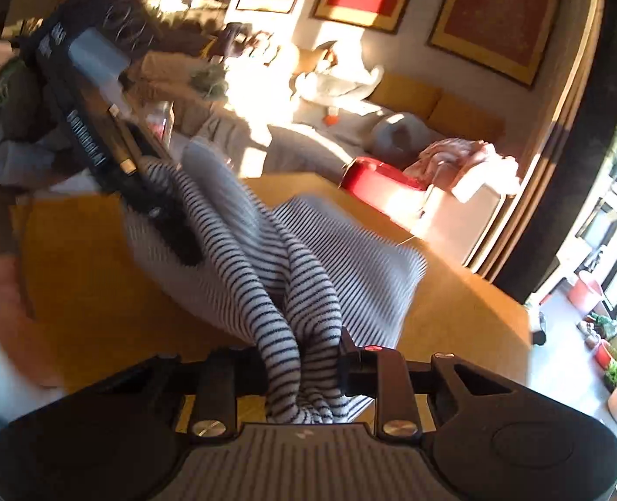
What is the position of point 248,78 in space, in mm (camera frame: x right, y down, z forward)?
(-432, -1265, 2119)

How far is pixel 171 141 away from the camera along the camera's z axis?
3.207 feet

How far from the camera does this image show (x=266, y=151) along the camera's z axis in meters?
1.402

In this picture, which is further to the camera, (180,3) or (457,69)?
(180,3)

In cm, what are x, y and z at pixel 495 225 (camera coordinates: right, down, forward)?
(70.1, -9.5, 107.5)

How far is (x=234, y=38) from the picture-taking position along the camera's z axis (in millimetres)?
2213

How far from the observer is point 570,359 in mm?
1587

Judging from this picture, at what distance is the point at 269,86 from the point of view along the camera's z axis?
204.7cm

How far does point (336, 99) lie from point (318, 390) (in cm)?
191.2

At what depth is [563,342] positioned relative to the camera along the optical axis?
176.2 centimetres

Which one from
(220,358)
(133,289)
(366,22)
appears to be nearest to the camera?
(220,358)

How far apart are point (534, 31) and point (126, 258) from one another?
85.11 inches

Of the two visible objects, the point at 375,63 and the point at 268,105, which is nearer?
the point at 375,63

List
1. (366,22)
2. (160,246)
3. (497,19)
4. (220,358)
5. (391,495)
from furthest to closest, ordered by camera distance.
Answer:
(366,22)
(497,19)
(160,246)
(220,358)
(391,495)

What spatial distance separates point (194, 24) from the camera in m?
2.508

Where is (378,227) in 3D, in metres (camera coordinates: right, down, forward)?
(0.128, -0.043, 0.584)

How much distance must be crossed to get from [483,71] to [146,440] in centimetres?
206.8

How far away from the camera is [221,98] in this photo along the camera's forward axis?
180.7 cm

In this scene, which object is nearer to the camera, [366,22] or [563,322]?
[366,22]

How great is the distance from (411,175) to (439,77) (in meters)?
0.950

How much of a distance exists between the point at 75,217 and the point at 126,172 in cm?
23.9

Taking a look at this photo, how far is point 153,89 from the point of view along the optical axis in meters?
1.846

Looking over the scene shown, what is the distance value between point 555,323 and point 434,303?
241.8cm
